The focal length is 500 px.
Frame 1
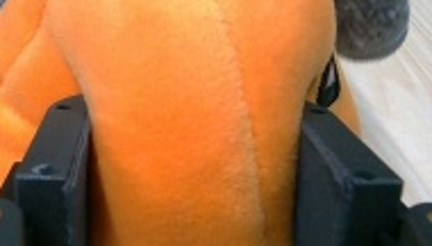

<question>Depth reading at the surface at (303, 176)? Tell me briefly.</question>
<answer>Looks like 3.3 inches.</answer>
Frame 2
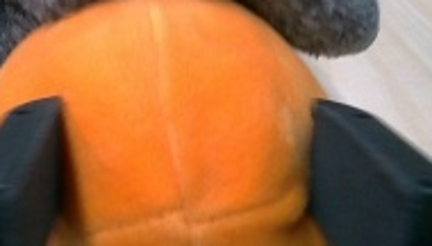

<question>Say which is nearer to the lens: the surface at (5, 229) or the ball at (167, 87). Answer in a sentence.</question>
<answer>The surface at (5, 229) is in front.</answer>
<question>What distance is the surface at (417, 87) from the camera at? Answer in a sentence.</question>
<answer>It's roughly 10.9 inches from the lens.</answer>
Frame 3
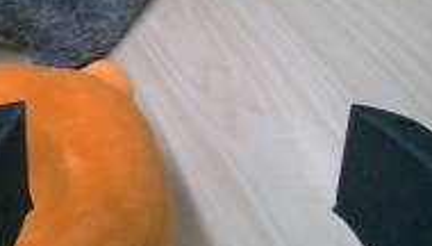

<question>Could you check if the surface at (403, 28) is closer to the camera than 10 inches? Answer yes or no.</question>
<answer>No.</answer>
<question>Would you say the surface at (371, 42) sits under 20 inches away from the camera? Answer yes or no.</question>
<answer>Yes.</answer>
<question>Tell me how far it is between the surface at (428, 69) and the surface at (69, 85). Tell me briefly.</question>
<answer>Looks like 9.3 inches.</answer>
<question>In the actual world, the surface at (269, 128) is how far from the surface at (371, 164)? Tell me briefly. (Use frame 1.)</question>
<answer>Roughly 0.6 inches.</answer>
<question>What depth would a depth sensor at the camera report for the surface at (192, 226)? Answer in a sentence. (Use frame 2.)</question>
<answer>That's 3.4 inches.</answer>
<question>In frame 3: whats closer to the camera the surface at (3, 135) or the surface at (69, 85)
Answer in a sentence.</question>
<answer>The nearer one is the surface at (3, 135).</answer>
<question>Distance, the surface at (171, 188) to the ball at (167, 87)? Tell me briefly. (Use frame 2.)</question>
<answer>About 0.7 inches apart.</answer>
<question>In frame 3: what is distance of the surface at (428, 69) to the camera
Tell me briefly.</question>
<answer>Maybe 13.0 inches.</answer>
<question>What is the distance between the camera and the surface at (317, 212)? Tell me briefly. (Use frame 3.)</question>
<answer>Maybe 10.2 inches.</answer>
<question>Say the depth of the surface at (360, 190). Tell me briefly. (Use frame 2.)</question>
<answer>3.3 inches.</answer>
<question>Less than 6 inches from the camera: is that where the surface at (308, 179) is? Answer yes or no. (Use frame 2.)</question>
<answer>Yes.</answer>
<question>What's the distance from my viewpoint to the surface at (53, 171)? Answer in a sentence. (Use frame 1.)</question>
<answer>That's 2.7 inches.</answer>
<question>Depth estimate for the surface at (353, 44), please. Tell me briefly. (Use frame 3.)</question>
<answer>Depth: 13.6 inches.</answer>
